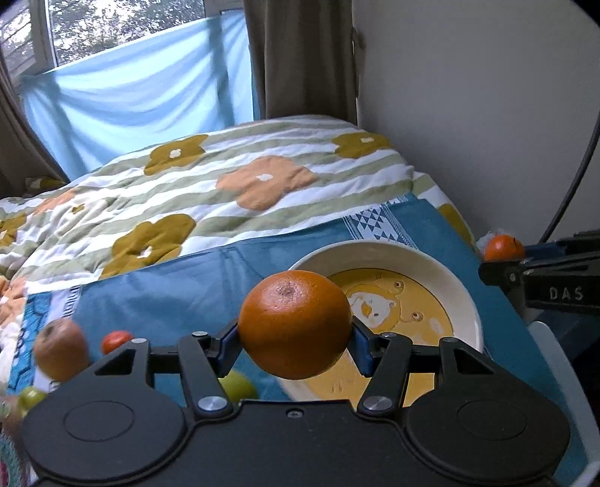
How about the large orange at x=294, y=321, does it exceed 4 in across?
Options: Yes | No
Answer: No
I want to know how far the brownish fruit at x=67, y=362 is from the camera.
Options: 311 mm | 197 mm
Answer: 197 mm
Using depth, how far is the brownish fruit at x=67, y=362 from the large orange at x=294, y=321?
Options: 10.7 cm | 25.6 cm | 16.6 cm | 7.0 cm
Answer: 25.6 cm
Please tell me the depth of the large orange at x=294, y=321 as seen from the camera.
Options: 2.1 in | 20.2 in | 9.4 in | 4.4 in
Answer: 4.4 in
